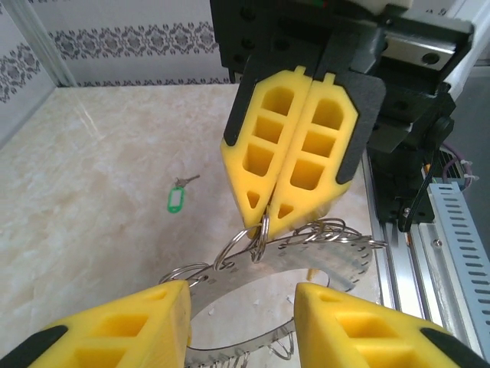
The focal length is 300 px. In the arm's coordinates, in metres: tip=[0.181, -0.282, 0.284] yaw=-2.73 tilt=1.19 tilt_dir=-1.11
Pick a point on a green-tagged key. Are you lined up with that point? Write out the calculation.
Green-tagged key: pixel (177, 200)
Spot straight below the gripper: below the image
Offset right in the image: about -0.131 m
Offset up in the image: about 0.261 m
Image right, in the arm's axes = (cos(yaw), sin(yaw)) = (cos(-2.73), sin(-2.73)) = (-0.916, -0.400)
Image up, in the arm's axes = (-sin(yaw), cos(yaw)) = (0.400, -0.916)
Move = offset right * image right + offset up * image up = -0.131 * (-0.916, -0.400) + 0.261 * (0.400, -0.916) = (0.224, -0.187) m
New position = tip + move = (0.181, -0.282) + (0.224, -0.187) = (0.405, -0.469) m
Distance to move = sqrt(0.224^2 + (-0.187)^2) = 0.292 m
Lined up (within 0.02 m)? 0.292 >= 0.02, so no
